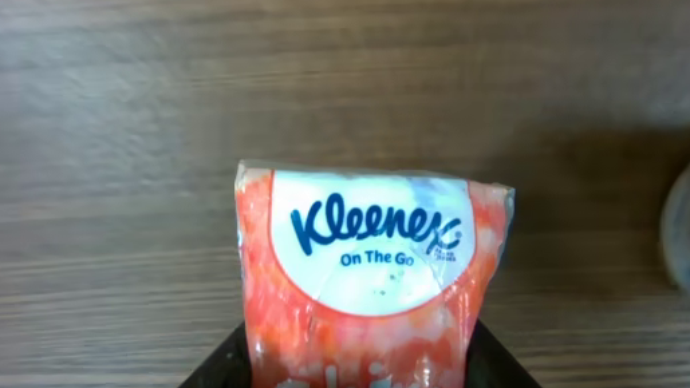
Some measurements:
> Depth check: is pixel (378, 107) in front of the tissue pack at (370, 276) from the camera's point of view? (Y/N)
N.
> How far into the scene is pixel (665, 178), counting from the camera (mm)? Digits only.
147
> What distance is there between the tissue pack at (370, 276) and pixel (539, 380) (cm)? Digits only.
12.3
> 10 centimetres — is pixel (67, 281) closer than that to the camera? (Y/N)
N.
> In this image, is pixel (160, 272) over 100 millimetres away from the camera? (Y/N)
Y.
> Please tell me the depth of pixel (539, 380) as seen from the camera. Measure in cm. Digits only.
15.8
